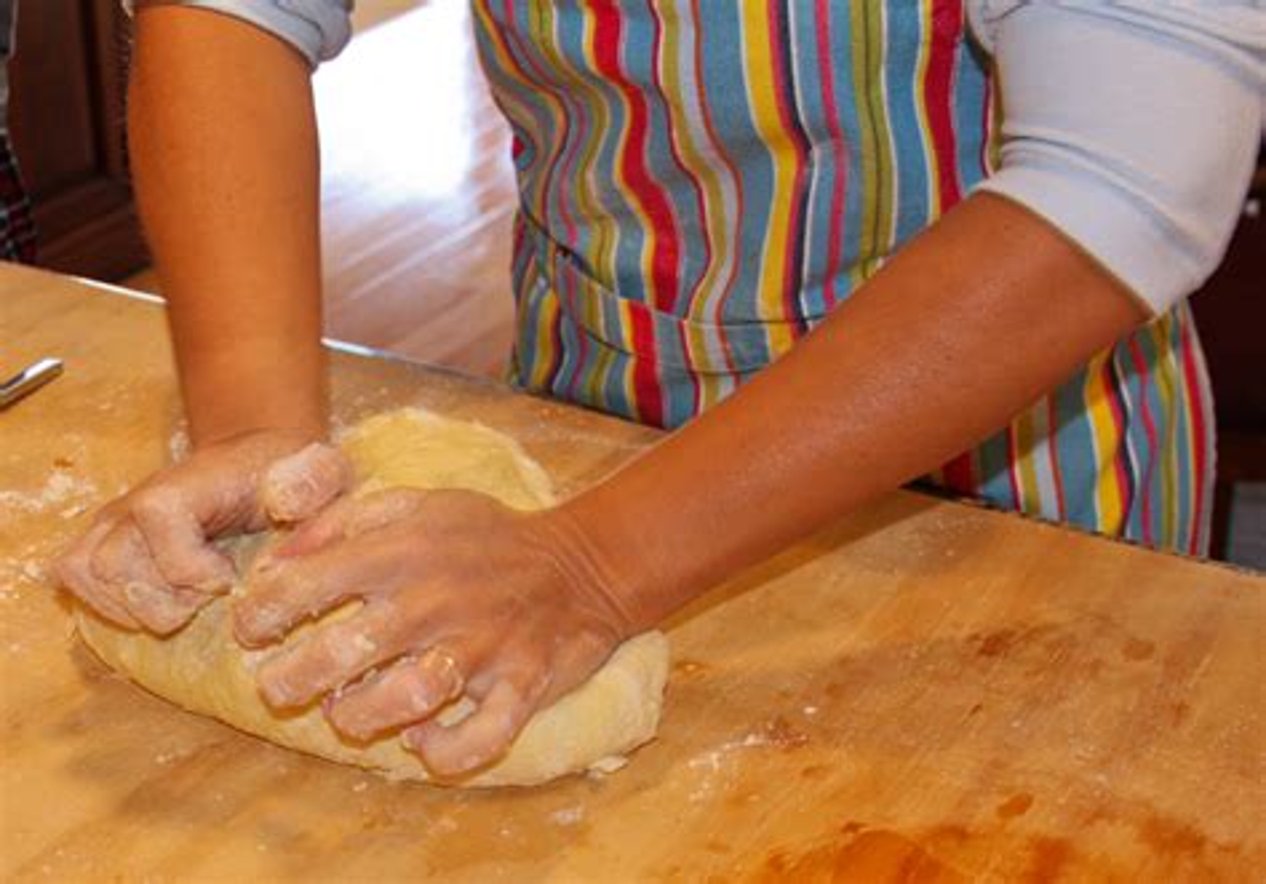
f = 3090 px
Sanity check: how long is the pale dough seen at (409, 463) really, in feet?

0.9 feet

Give the depth of the pale dough seen at (409, 463) relative to the camera. Measure in feet.

5.0 feet

